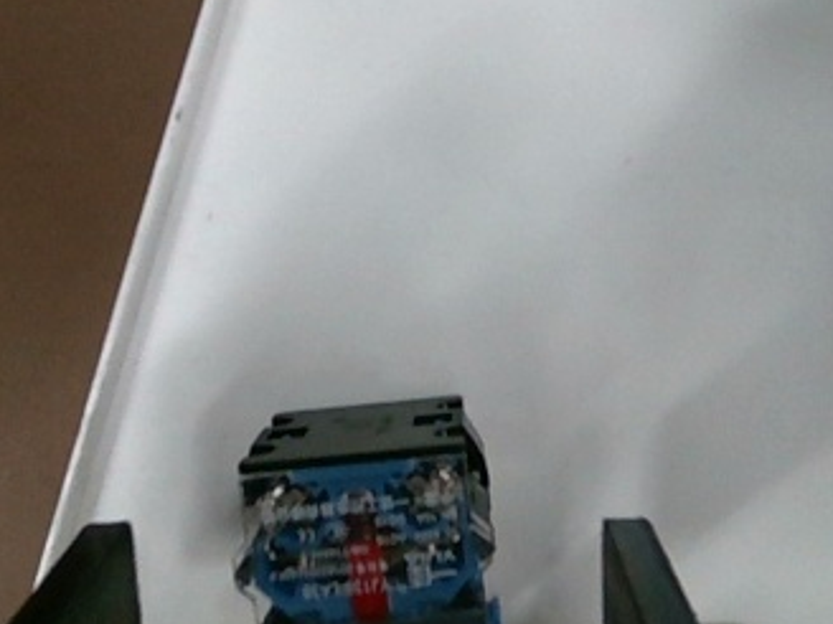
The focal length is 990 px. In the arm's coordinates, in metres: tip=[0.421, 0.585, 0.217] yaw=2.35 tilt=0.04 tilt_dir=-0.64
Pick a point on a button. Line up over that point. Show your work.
Button: pixel (364, 541)
Spot straight below the gripper: (368, 551)
Offset right in the picture ~ 0.002 m
Offset up in the picture ~ 0.013 m
Picture right, in the arm's axes = (cos(yaw), sin(yaw)) = (cos(2.35), sin(2.35)) = (-0.703, 0.711)
Picture up, in the arm's axes = (-sin(yaw), cos(yaw)) = (-0.711, -0.703)
Move = offset right * picture right + offset up * picture up = 0.002 * (-0.703, 0.711) + 0.013 * (-0.711, -0.703) = (-0.011, -0.008) m
Goal = tip + move = (0.421, 0.585) + (-0.011, -0.008) = (0.410, 0.577) m
Distance to move = sqrt((-0.011)**2 + (-0.008)**2) = 0.014 m
Lined up already (within 0.02 m)? 0.014 < 0.02, so yes
